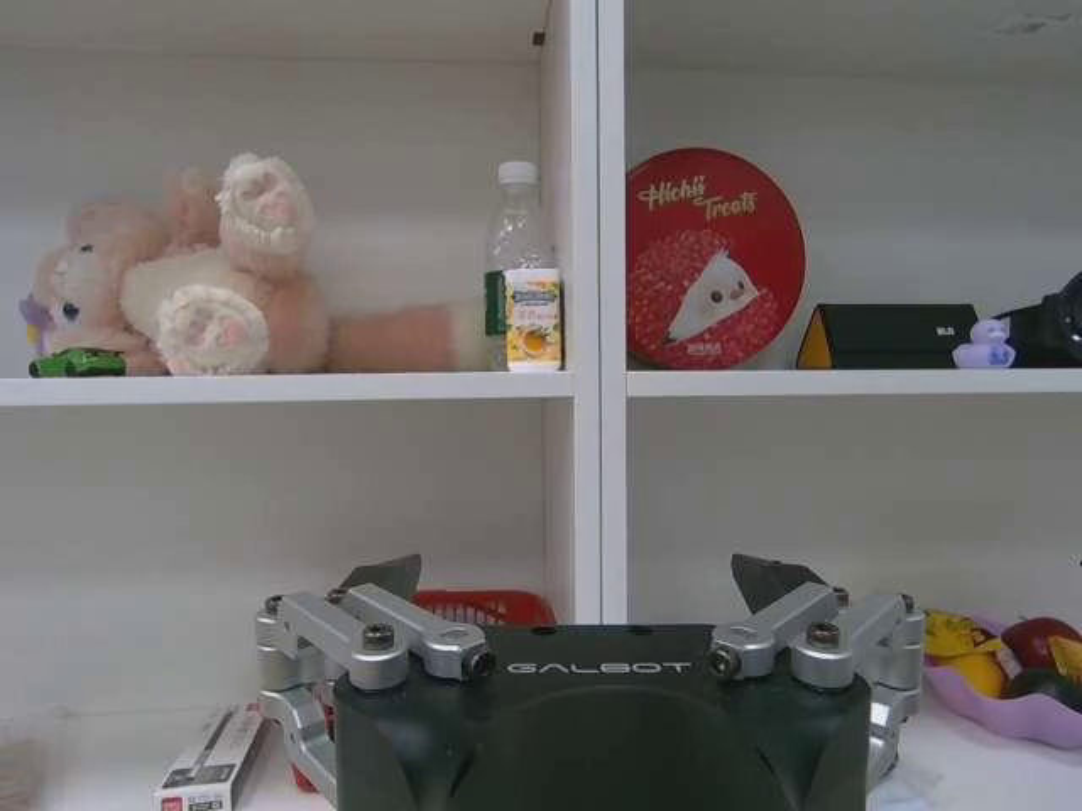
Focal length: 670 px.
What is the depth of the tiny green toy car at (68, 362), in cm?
53.3
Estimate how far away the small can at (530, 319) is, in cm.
51.5
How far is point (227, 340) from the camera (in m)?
0.471
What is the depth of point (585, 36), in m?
0.461
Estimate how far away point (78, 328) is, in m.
0.575
